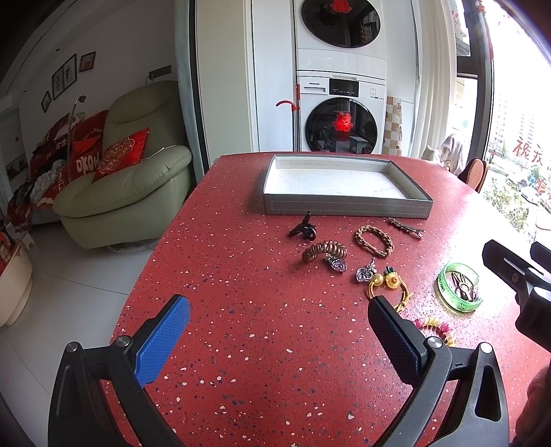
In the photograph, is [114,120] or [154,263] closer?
[154,263]

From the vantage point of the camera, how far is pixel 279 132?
1.296m

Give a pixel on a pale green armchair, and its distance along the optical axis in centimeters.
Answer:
(131, 178), 81.3 centimeters

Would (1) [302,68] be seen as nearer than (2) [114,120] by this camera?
Yes

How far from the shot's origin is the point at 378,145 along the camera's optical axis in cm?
126.4

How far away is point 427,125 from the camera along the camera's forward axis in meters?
0.963

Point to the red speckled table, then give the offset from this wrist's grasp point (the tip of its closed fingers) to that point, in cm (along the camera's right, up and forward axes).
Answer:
(258,326), offset (-1.8, -5.0, 5.3)

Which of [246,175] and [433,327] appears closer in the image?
[433,327]

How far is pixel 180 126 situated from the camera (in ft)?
3.846

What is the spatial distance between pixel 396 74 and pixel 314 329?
174.8 centimetres

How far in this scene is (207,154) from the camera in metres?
1.095

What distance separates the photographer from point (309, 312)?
0.193m

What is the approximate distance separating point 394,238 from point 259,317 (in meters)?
0.214

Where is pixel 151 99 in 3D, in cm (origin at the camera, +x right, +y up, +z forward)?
(-92.6, 99.3, 111.6)

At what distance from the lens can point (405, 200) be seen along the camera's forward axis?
0.291m

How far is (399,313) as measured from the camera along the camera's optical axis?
17.9cm

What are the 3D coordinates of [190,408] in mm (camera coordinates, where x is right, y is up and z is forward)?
(-71, -140, 118)

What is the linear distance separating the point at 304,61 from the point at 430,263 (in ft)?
4.298

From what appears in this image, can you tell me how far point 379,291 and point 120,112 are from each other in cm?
189.8

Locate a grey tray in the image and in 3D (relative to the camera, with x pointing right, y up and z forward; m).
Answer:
(344, 208), at (0.101, 0.041, 0.312)
